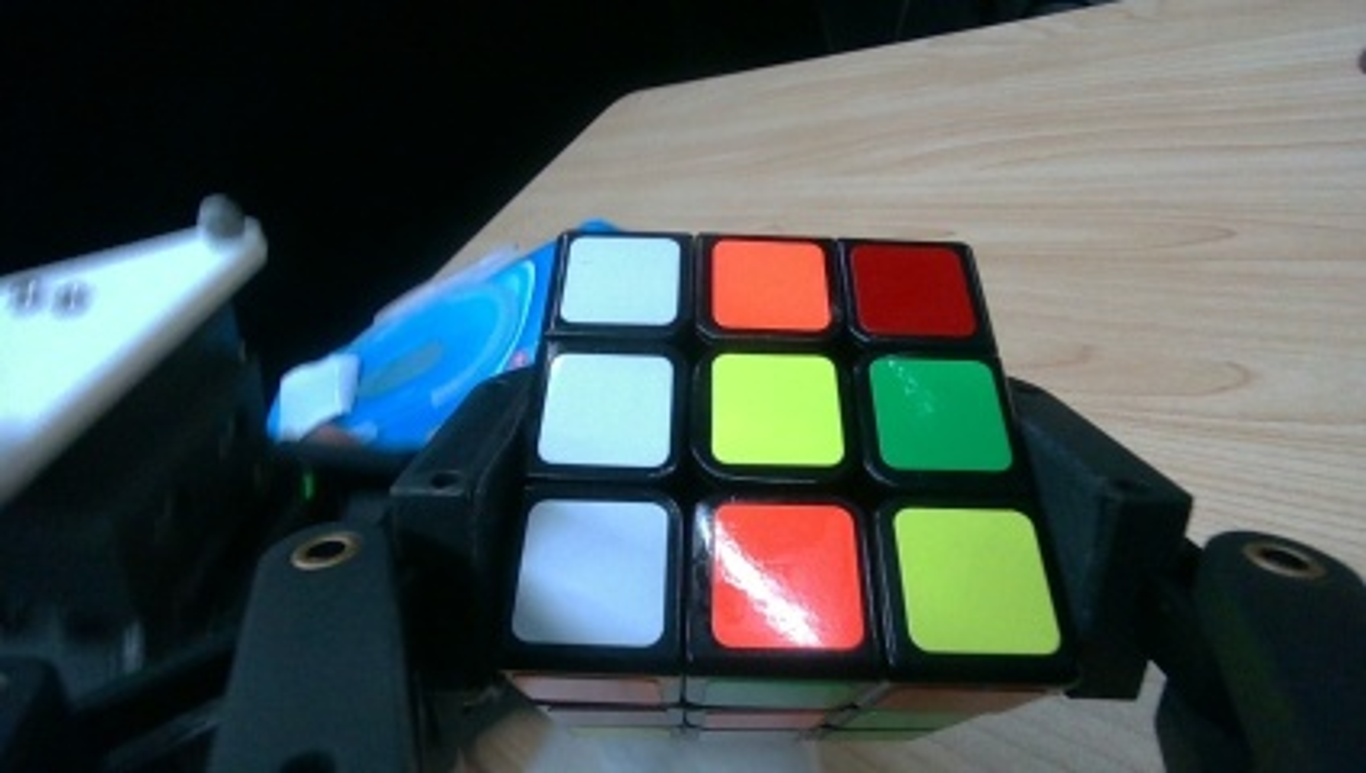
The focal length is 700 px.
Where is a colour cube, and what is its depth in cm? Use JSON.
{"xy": [784, 571], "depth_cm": 7.0}
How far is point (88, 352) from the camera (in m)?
0.098
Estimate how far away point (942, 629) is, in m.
0.066
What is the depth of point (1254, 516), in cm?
17.6
